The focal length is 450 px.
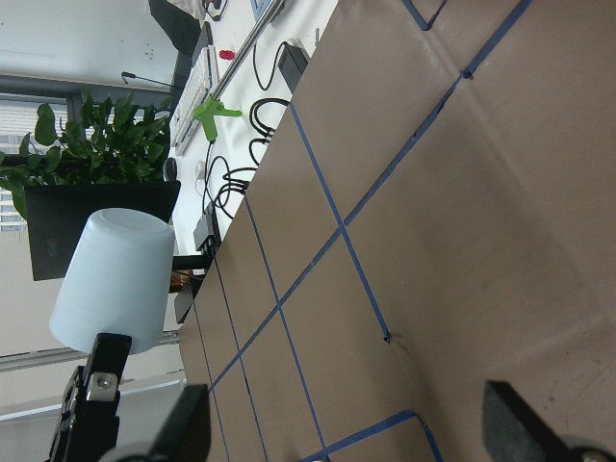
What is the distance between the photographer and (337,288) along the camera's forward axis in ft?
2.02

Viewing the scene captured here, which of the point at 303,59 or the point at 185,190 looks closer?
the point at 303,59

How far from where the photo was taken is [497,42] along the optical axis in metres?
0.39

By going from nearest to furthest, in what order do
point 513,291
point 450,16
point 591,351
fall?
1. point 591,351
2. point 513,291
3. point 450,16

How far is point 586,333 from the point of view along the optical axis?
0.33m

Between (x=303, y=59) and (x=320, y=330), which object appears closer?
(x=320, y=330)

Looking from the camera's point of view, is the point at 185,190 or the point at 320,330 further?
the point at 185,190

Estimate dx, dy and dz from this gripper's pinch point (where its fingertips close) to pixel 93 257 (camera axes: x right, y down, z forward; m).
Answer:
(-0.164, -0.039, 0.155)

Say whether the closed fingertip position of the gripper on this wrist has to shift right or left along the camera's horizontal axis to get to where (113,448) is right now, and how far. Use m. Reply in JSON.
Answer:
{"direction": "left", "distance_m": 0.137}

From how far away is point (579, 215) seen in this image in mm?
332

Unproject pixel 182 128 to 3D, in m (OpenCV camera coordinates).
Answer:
(-0.397, -0.319, 1.393)

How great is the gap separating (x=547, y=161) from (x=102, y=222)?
1.119 ft

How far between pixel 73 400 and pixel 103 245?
0.343 ft

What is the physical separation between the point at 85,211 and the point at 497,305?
915 millimetres

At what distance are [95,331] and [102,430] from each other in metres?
0.07

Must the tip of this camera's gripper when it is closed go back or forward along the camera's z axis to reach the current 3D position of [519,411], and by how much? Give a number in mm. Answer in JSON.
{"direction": "back", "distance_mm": 38}

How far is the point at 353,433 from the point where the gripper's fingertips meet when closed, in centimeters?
48.9

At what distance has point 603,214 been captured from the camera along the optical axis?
0.32 meters

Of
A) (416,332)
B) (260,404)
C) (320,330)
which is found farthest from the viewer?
(260,404)

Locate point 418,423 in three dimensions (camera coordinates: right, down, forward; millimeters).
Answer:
(119, 211, 491)

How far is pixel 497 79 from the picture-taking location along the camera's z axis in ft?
1.27

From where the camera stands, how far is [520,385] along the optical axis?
0.38 meters

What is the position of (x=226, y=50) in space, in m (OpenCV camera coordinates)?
(-0.202, -0.439, 1.087)

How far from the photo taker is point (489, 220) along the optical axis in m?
0.40

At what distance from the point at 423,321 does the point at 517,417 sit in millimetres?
366

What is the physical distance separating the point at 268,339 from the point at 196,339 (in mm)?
469

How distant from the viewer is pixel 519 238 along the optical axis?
376 mm
